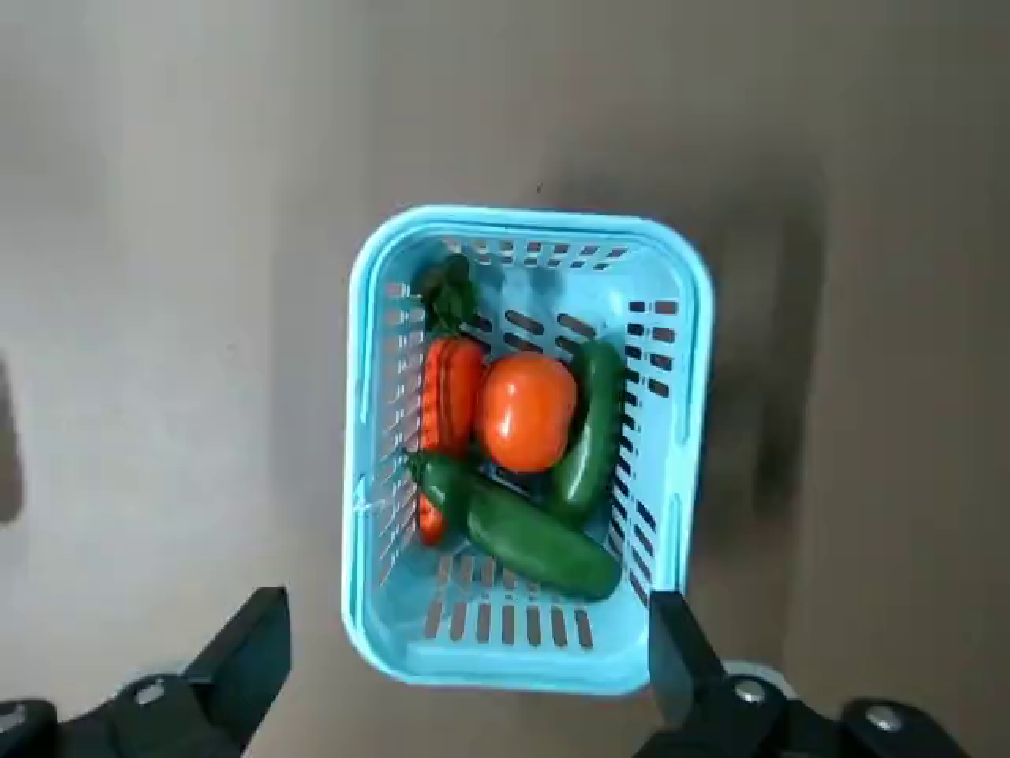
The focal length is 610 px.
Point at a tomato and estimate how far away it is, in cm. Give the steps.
Position in the image: (527, 394)
Endpoints: (511, 468), (538, 355)
Span in the image = √((538 − 511)² + (468 − 355)²) = 116 px
Physical span ≈ 8.2 cm
Distance from the camera = focal length × physical span ÷ span in the image = 610 × 8.2 ÷ 116 = 43.1 cm
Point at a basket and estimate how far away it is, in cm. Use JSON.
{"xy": [436, 616], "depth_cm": 40.7}
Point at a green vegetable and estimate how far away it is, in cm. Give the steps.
Position in the image: (531, 544)
Endpoints: (410, 467), (610, 591)
Span in the image = √((610 − 410)² + (591 − 467)²) = 235 px
Physical span ≈ 16.7 cm
Distance from the camera = focal length × physical span ÷ span in the image = 610 × 16.7 ÷ 235 = 43.3 cm
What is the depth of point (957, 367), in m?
0.489
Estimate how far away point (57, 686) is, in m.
0.526
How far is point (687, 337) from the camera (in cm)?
34.4
